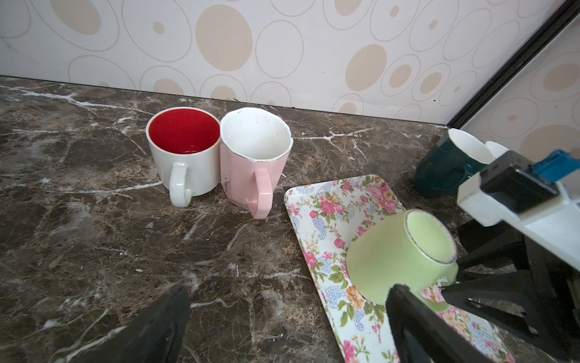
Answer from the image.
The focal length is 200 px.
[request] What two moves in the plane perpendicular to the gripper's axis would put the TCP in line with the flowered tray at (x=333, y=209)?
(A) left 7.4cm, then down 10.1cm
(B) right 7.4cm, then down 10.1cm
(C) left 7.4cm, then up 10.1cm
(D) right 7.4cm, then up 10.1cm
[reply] (B)
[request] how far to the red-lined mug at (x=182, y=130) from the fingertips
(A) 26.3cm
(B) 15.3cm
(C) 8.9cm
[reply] (A)
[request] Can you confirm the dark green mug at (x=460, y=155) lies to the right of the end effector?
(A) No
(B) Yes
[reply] (B)
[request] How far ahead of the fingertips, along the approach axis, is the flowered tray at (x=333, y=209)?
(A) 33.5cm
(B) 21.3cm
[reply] (B)
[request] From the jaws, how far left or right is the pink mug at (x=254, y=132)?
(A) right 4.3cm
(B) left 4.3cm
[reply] (B)
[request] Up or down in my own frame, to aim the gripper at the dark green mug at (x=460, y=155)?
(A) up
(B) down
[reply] (B)
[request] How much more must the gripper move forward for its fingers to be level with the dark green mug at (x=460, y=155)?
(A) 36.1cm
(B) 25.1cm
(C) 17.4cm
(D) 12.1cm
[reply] (B)
